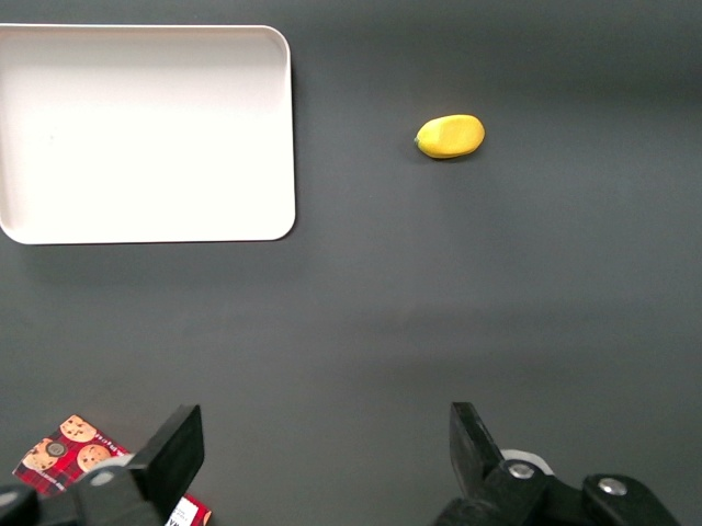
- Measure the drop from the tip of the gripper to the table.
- The tool tip's height over the table is 41.6 centimetres.
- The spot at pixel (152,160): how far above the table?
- Relative to the table, the height of the spot at pixel (152,160) is 0.0 centimetres.
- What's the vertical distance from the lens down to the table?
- The camera is 57.2 centimetres above the table.
